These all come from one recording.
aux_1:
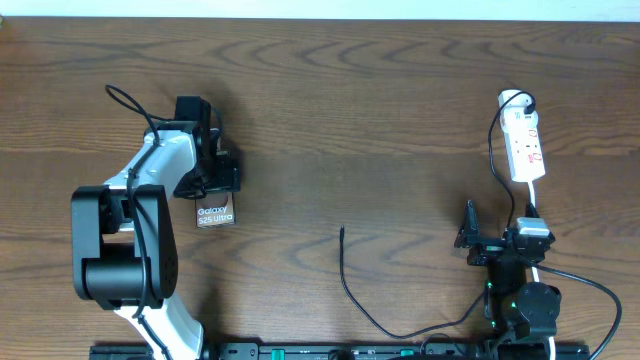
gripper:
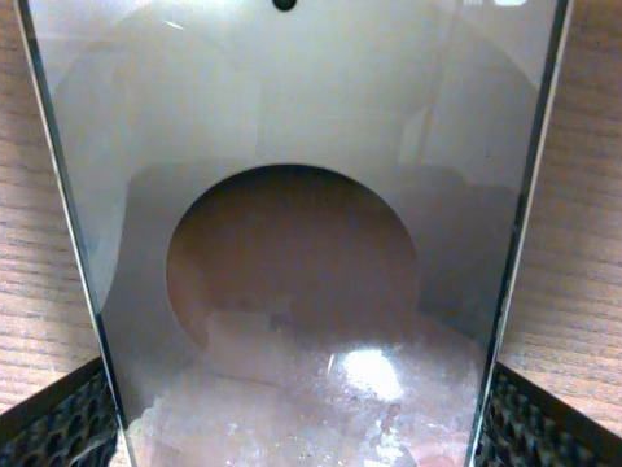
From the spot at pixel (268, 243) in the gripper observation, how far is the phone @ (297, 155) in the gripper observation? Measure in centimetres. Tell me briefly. The distance is about 1.7 cm.
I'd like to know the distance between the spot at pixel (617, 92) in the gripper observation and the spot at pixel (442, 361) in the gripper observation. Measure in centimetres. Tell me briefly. Roughly 5.7 cm.
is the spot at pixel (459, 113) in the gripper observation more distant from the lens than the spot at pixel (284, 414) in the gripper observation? no
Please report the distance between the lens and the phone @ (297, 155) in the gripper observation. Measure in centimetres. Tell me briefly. 6.9 cm, roughly.
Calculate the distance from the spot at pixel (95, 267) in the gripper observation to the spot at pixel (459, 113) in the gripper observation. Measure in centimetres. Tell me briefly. It's about 6.9 cm.
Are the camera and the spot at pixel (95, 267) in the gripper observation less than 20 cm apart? yes
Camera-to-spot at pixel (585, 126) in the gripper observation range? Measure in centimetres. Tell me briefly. The depth is 7.4 cm.
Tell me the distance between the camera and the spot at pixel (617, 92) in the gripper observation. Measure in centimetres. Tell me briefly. Somewhere near 7.2 cm.
